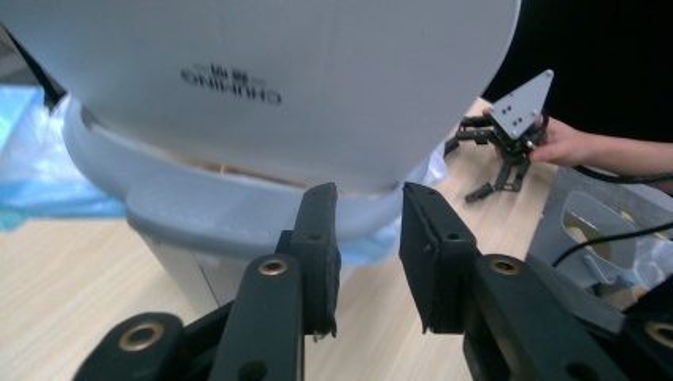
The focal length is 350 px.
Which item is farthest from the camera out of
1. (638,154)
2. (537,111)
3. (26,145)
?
(638,154)

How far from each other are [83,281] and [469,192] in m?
0.49

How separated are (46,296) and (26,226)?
0.09m

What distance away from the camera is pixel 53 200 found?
0.14 m

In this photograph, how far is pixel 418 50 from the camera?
0.09 meters

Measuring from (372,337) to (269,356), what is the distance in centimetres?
35.2

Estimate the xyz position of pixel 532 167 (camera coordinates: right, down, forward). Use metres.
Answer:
(0.322, -0.038, 0.563)

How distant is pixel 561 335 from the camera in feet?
0.17

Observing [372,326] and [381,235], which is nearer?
[381,235]

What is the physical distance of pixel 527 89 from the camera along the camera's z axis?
1.362 feet

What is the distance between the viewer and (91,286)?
1.133ft

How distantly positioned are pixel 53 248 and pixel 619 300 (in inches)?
49.35

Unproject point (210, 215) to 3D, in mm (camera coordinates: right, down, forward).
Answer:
(-52, 10, 141)

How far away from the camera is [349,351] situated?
0.36 m

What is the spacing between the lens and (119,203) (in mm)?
150

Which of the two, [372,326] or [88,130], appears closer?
[88,130]

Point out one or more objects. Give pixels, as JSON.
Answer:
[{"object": "lid", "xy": [262, 72]}]

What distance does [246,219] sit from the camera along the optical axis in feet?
0.47
